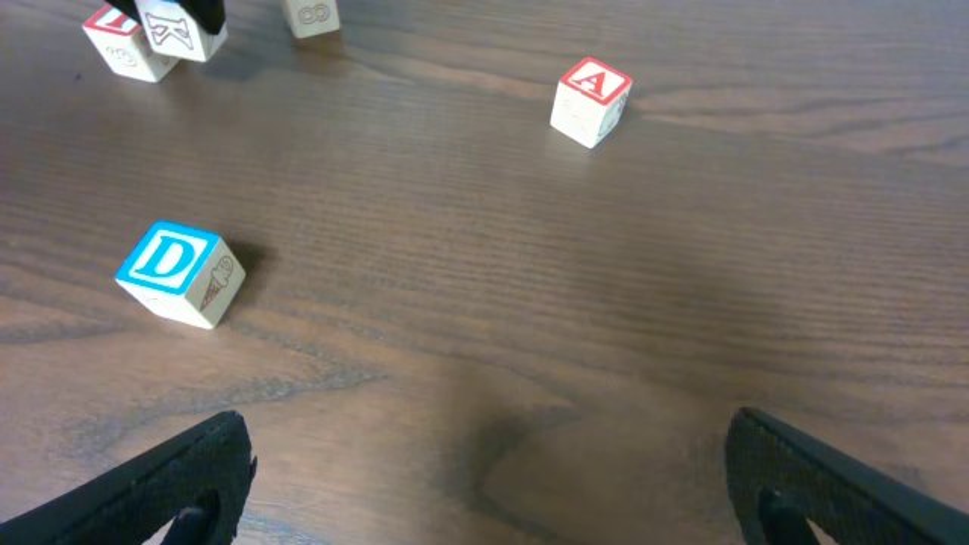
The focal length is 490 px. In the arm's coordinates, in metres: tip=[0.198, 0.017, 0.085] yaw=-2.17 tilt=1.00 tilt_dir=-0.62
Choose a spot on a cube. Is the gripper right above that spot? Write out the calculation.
Cube: at (179, 273)
Spot straight below the gripper: (470, 514)
Offset right in the image ≈ -0.115 m
Offset up in the image ≈ 0.079 m
Image right, in the arm's axes = (cos(yaw), sin(yaw)) = (cos(-2.17), sin(-2.17)) = (-0.564, -0.826)
Image up, in the arm's axes = (-sin(yaw), cos(yaw)) = (0.826, -0.564)
Move = offset right × image right + offset up × image up = -0.115 × (-0.564, -0.826) + 0.079 × (0.826, -0.564) = (0.130, 0.050) m
Target = tip + move = (0.198, 0.017) + (0.130, 0.050) = (0.328, 0.067) m
Length of the move = √(0.130² + 0.050²) = 0.139 m
Lined up (within 0.02 m)? 0.139 ≥ 0.02, so no
